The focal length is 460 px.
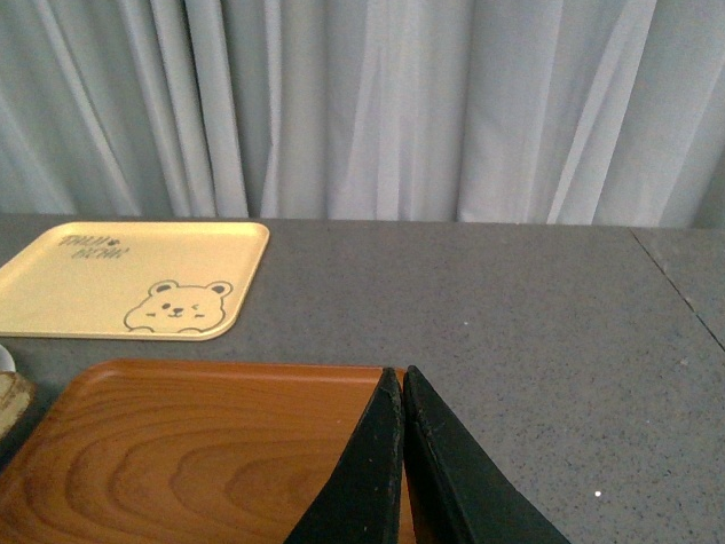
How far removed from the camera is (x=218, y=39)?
1.723 ft

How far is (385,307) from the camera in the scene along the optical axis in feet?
1.626

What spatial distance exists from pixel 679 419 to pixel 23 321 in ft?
2.083

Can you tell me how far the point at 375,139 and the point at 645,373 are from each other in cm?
39.4

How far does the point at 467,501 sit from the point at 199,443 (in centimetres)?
33.8

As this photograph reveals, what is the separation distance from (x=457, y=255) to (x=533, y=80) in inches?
8.63

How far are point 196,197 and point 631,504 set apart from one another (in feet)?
2.004

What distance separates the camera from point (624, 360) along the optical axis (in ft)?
1.398

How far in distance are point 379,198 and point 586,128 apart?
269mm

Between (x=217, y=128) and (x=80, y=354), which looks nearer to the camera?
(x=80, y=354)

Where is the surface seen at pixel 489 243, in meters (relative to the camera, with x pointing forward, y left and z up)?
(0.608, -0.170, 0.038)

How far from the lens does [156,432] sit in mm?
362

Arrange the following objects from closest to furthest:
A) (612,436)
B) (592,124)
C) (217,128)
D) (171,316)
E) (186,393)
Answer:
(612,436), (186,393), (171,316), (592,124), (217,128)

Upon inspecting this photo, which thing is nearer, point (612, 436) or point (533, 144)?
point (612, 436)

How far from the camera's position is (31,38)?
57.0 cm

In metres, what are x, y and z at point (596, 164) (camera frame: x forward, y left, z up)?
(0.564, -0.290, 0.134)

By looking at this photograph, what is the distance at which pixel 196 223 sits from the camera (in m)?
0.644

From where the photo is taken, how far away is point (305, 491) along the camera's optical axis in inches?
12.53

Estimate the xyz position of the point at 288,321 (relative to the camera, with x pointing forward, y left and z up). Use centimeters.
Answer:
(47.9, 7.8, -5.2)

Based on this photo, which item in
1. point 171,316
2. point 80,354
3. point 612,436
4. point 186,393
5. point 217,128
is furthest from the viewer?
point 217,128

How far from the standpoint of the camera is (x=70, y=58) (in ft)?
1.849

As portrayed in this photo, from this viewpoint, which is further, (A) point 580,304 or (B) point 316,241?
(B) point 316,241

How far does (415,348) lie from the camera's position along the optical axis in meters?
0.441
